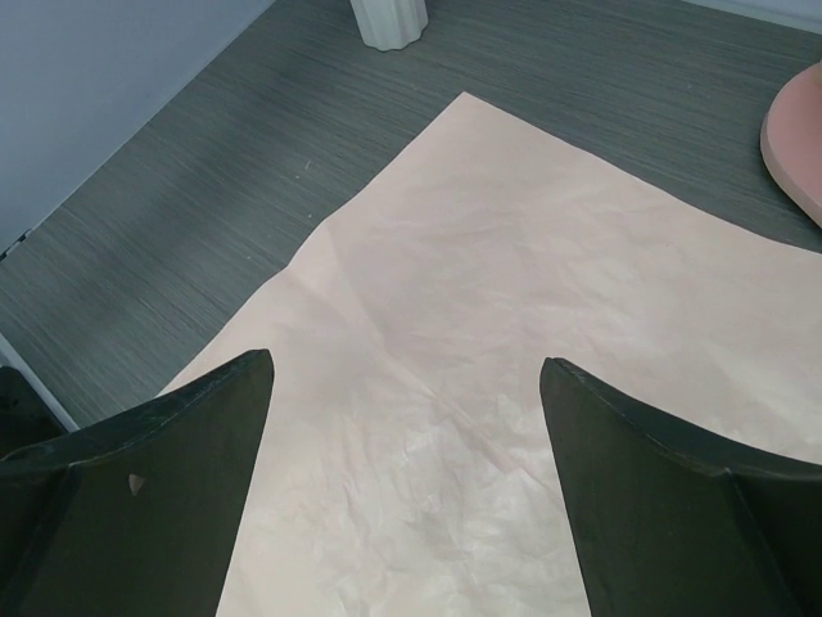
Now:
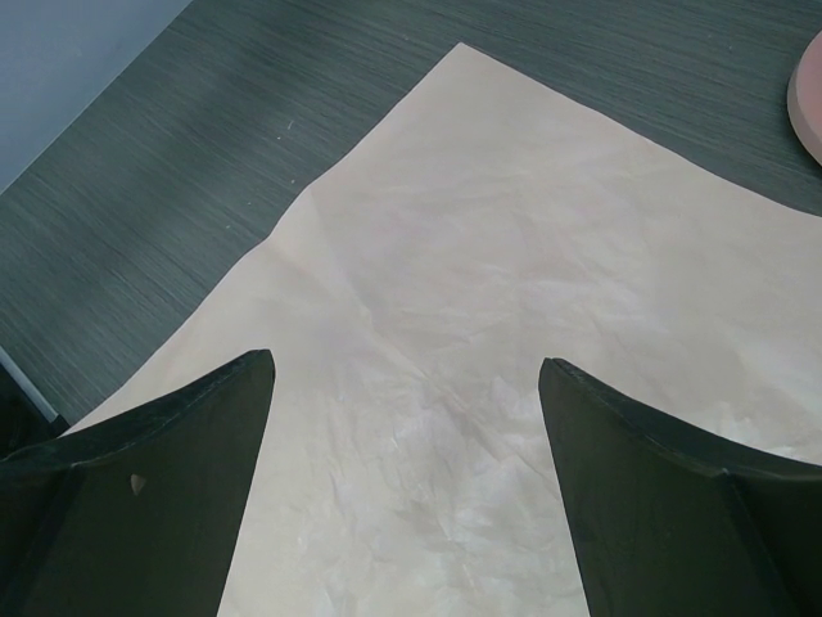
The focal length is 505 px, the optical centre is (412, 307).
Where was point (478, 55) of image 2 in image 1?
[480, 103]
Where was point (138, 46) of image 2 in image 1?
[167, 95]
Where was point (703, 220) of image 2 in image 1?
[689, 250]
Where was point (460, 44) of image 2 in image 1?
[464, 93]
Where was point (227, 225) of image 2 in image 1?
[248, 256]
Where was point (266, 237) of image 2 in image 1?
[285, 266]
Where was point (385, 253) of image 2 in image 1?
[396, 281]
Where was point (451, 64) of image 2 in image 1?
[456, 111]
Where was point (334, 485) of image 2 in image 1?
[348, 497]
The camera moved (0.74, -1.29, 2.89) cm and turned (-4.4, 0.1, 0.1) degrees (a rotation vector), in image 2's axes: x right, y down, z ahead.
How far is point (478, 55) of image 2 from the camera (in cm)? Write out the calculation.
In image 1: (480, 103)
Lens distortion: small
Without the rotation = (480, 103) rotated by (4.4, -0.1, -0.1) degrees = (481, 56)
Disparity in x = 481 - 478 = 3 px, too small to triangulate
Depth ≈ 47.1 cm
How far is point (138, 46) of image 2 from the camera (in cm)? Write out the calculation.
In image 1: (167, 95)
Lens distortion: small
Without the rotation = (167, 95) rotated by (4.4, -0.1, -0.1) degrees = (157, 48)
Disparity in x = 157 - 138 = 19 px
Pixels from centre = 157 - 412 = -255 px
Depth = (focal length * move right - pixels from centre * move ahead) / disparity = (505 * 0.74 - (-255) * 2.89) / 19 = (373.7 - (-736.95)) / 19 = 1110.65 / 19 = 58.5 cm
